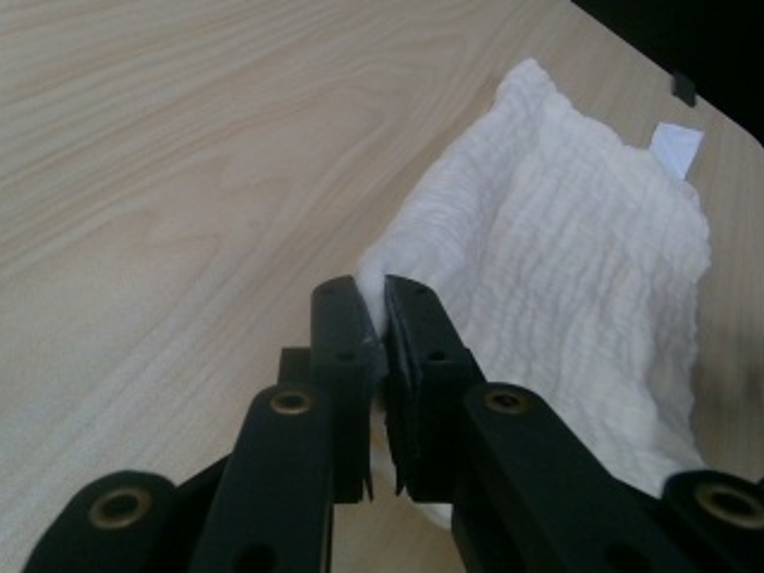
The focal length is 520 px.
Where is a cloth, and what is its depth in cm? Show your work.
Position in the image: (545, 230)
Edges: (429, 174), (689, 375)
Apparent size = sqrt((689 - 429)^2 + (375 - 174)^2) = 329 px
True size: about 13.8 cm
Distance from the camera = focal length * true size / apparent size = 520 * 13.8 / 329 = 21.8 cm
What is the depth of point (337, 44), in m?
0.263
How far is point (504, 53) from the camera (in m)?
0.331
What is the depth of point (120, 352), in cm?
14.0
